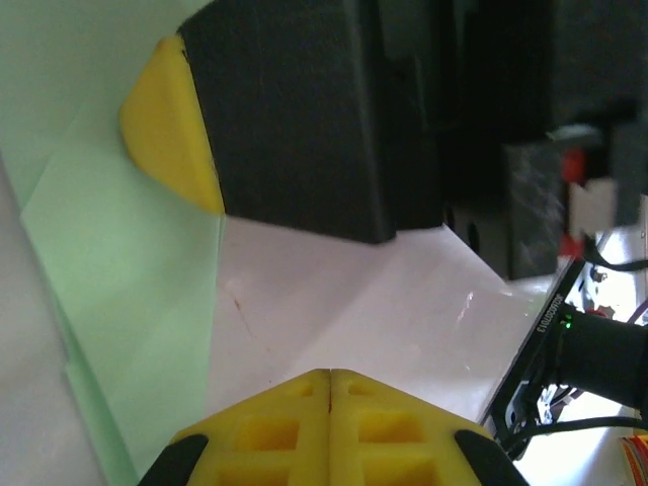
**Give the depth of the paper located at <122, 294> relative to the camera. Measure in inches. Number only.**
4.4

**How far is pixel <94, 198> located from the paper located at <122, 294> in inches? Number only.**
1.1

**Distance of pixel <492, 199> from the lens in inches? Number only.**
2.6

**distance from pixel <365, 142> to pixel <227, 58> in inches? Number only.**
1.1

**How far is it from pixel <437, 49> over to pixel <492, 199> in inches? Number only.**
1.3

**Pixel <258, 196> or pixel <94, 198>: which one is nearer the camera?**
pixel <258, 196>

